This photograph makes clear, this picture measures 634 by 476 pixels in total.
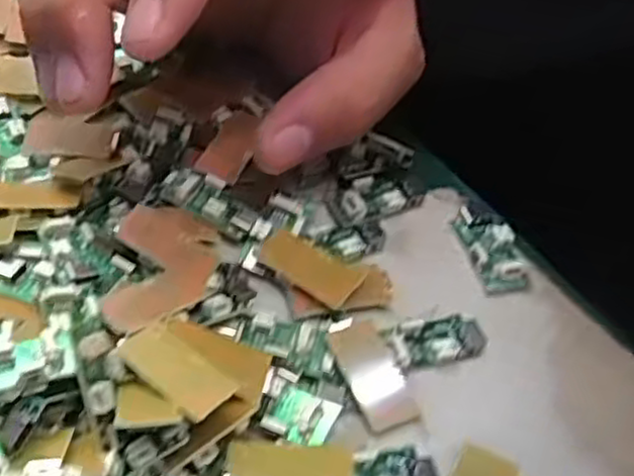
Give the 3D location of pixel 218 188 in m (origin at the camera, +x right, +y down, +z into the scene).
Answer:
(-0.033, -0.016, 0.238)

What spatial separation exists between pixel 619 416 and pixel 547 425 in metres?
0.02

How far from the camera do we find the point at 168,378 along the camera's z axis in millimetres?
174

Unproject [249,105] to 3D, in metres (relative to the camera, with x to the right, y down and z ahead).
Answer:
(-0.026, -0.046, 0.266)

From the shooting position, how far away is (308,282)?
219mm

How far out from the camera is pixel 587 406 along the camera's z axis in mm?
215

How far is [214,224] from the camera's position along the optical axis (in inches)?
9.16

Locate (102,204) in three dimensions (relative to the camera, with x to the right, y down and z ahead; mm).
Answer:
(-69, -11, 228)

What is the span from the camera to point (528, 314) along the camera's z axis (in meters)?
0.23

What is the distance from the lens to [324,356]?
205mm

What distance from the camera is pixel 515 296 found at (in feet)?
0.77

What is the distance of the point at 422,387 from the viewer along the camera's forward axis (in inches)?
8.32

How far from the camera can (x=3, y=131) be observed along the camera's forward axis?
240 mm
